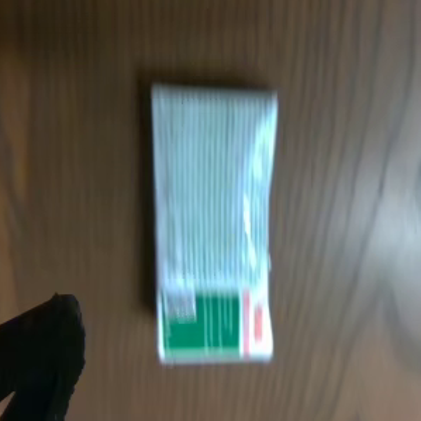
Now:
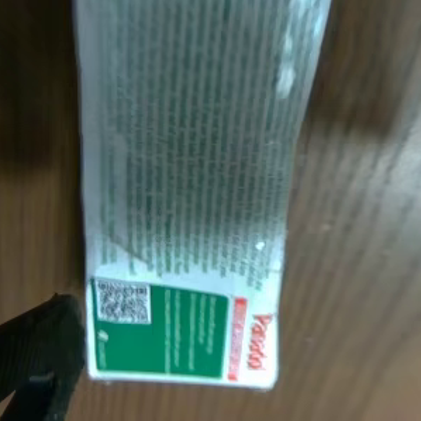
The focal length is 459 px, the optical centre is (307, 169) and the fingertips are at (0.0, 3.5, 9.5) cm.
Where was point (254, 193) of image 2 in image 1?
[248, 229]
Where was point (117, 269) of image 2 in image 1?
[176, 280]
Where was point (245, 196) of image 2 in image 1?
[244, 231]
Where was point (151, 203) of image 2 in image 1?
[194, 237]
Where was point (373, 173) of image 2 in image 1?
[319, 215]
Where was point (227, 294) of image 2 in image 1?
[238, 288]
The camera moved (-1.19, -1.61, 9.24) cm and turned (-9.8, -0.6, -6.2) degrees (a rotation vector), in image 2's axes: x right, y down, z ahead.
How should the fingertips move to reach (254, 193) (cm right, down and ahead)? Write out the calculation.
In image 1: (248, 229)
Lens distortion: small
Without the rotation = (248, 229) rotated by (9.8, 0.6, 6.2) degrees = (251, 144)
Disparity in y = 144 - 193 = -49 px
Pixels from centre = 144 - 169 = -25 px
Depth = (focal length × move down - pixels from centre × move ahead) / disparity = (459 × (-1.61) - (-25) × 9.24) / (-49) = (-738.99 - (-231)) / (-49) = -507.99 / (-49) = 10.4 cm
Right of the camera = (x - centre x) × depth / focal length = (254 - 307) × 10.4 / 459 = -1.2 cm
Down from the camera = (y - centre y) × depth / focal length = (193 - 169) × 10.4 / 459 = 0.5 cm
From the fingertips = (right, down, depth) - fingertips = (-1.2, 0.5, 10.4) - (0.0, 3.5, 9.5) = (-1.2, -3.0, 0.9) cm
Is that point where the fingertips would close? no
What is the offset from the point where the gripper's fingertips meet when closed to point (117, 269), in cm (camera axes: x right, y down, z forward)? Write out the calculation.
In image 1: (176, 280)
Lens distortion: small
Without the rotation = (176, 280) rotated by (9.8, 0.6, 6.2) degrees = (177, 185)
Disparity in y = 185 - 269 = -84 px
Pixels from centre = 185 - 169 = 16 px
Depth = (focal length × move down - pixels from centre × move ahead) / disparity = (459 × (-1.61) - 16 × 9.24) / (-84) = (-738.99 - 147.84) / (-84) = -886.83 / (-84) = 10.6 cm
Right of the camera = (x - centre x) × depth / focal length = (117 - 307) × 10.6 / 459 = -4.4 cm
Down from the camera = (y - centre y) × depth / focal length = (269 - 169) × 10.6 / 459 = 2.3 cm
From the fingertips = (right, down, depth) - fingertips = (-4.4, 2.3, 10.6) - (0.0, 3.5, 9.5) = (-4.4, -1.2, 1.1) cm
Is that point where the fingertips would close? maybe
